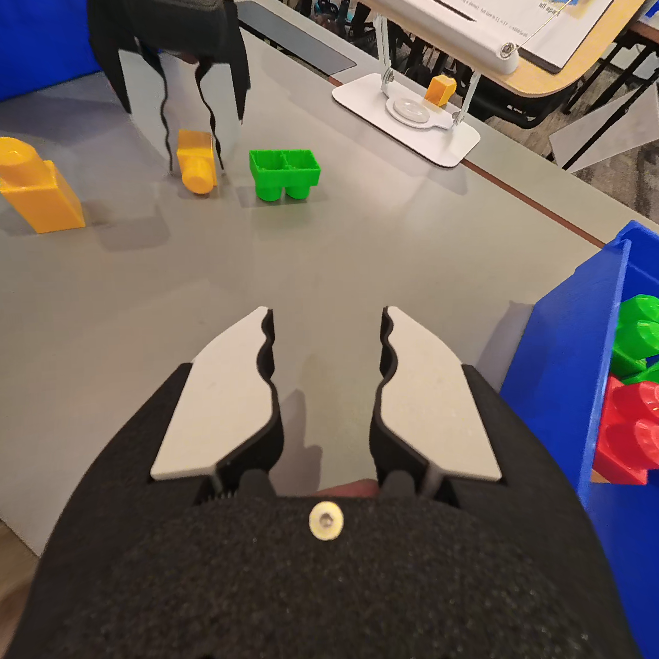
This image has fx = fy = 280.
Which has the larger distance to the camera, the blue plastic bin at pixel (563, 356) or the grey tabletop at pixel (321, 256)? The grey tabletop
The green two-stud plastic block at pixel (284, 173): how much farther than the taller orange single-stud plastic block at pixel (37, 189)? About 7.1 cm
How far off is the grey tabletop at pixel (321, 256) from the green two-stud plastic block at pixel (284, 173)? About 8.5 cm
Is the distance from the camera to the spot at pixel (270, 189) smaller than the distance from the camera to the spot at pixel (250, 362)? No
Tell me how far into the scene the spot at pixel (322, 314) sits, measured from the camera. About 24.4 cm
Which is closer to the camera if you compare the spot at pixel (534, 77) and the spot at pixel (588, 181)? The spot at pixel (534, 77)
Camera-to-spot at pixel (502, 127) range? About 230.8 cm
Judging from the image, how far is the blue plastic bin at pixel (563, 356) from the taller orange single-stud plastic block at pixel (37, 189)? About 37.8 cm
